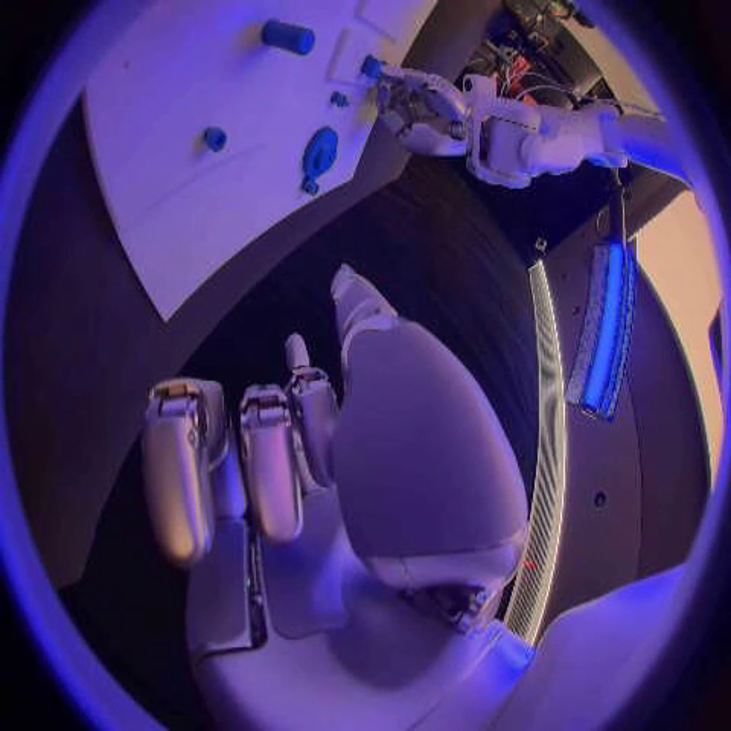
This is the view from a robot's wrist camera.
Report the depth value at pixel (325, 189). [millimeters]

The camera is 306 mm from pixel (325, 189).

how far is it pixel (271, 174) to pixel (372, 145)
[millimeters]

Estimated: 265 mm.

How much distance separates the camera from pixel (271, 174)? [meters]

Estimated at 0.180 m.

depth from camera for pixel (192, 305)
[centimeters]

Approximately 19.8 cm.

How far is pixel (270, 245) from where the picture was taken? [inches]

It's about 11.2 in away.

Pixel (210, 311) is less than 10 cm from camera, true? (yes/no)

no

